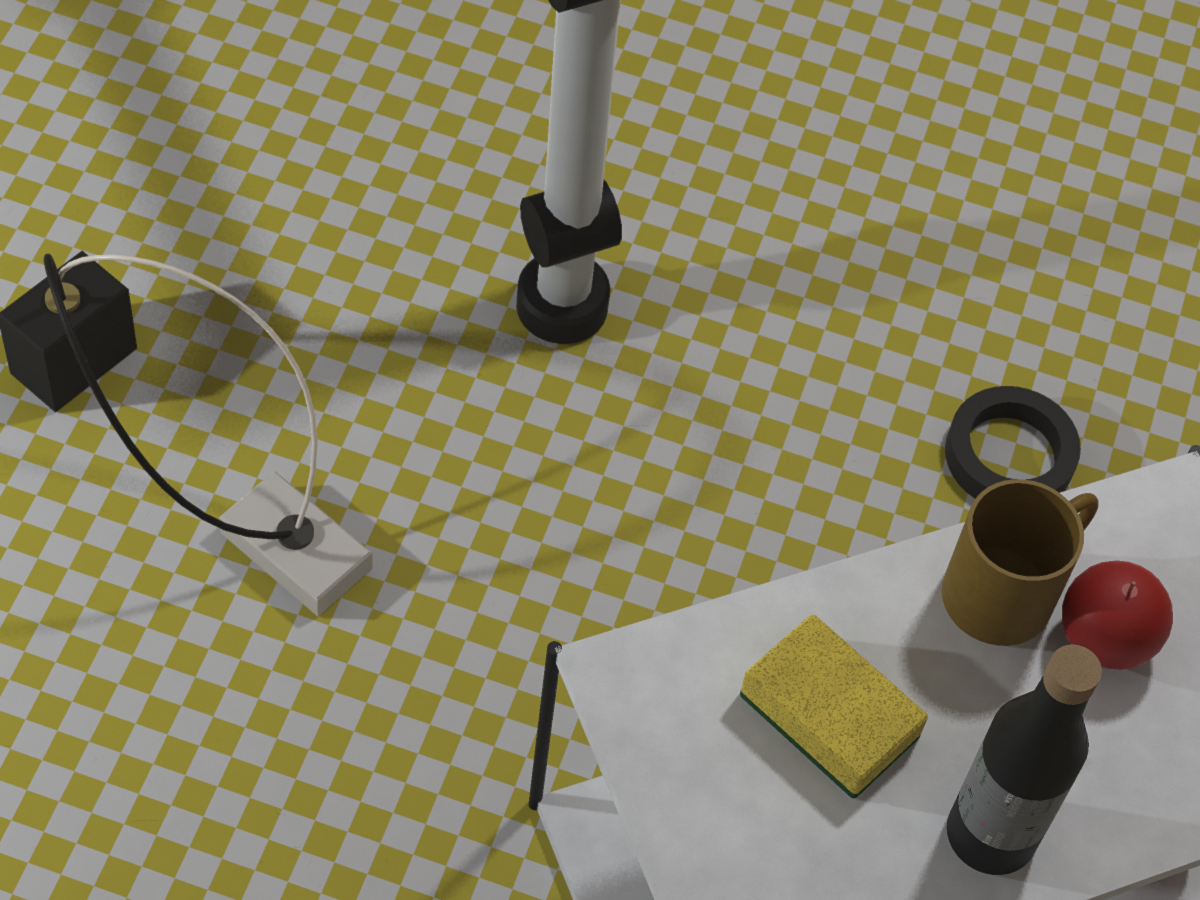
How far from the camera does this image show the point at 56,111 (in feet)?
7.212

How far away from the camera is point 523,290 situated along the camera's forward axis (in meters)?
2.088

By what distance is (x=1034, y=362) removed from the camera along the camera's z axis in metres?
2.130

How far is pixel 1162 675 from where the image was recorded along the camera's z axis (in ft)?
5.533

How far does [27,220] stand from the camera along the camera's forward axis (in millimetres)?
2132

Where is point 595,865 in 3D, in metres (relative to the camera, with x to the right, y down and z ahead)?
(-0.003, 0.307, 1.839)

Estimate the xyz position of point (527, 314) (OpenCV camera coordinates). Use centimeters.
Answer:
(-6.1, -11.4, 208.8)

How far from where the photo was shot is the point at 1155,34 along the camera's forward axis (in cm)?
234.5

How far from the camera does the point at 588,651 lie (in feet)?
5.459

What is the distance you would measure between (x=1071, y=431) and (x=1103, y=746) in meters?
0.467

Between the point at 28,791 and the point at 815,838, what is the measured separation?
0.617 metres

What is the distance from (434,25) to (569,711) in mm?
708

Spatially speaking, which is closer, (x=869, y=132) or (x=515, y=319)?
(x=515, y=319)

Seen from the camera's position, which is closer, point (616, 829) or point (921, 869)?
point (921, 869)

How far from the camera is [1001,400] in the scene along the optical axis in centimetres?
207.7

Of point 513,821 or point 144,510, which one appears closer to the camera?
point 513,821

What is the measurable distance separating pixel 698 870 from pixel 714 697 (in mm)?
124
